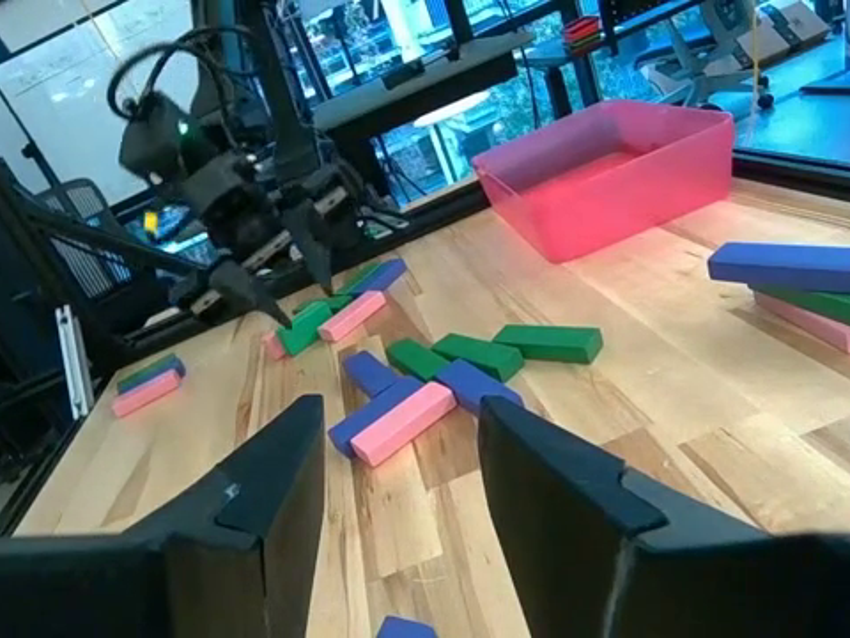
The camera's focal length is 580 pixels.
Input: Relative to the gripper, is the green block at (x=564, y=344) on the left?
Output: No
Input: Fingertips to the blue block at (x=819, y=268), what's the distance?
Output: 303 mm
Input: In this image, how far are the gripper's fingertips from the pink block at (x=429, y=404)?
Output: 284 mm
Input: Distance the end effector must still advance to draw even with the green block at (x=564, y=344)?
Output: 263 mm
